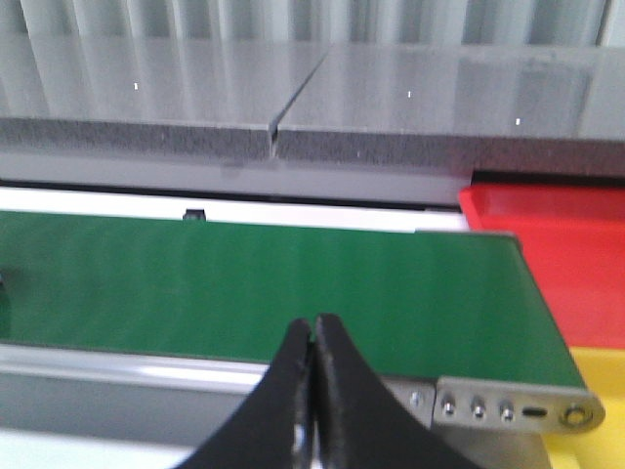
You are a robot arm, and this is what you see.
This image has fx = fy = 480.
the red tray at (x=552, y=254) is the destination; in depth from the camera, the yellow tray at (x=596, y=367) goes farther
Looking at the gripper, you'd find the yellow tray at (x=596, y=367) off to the right in this shot.
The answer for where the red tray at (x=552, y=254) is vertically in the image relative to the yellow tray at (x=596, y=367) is up.
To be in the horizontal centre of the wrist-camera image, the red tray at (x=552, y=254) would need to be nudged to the left.
